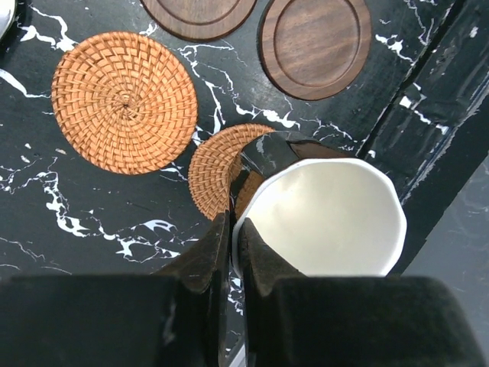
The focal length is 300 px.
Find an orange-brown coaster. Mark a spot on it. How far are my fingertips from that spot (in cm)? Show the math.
Where the fingertips would meet: pixel (235, 223), depth ≈ 14.9 cm
Orange-brown coaster: pixel (124, 99), depth ≈ 22.6 cm
Ahead = object depth − fingertip depth = 22.6 − 14.9 = 7.7 cm
Right of the fingertips ≈ -8.4 cm
Down from the fingertips ≈ -8.4 cm
Total distance = √(ahead² + right² + down²) = √(7.7² + (-8.4)² + (-8.4)²) = 14.2 cm
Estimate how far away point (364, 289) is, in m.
0.033
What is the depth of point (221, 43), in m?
0.226
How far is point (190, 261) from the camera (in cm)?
8.9
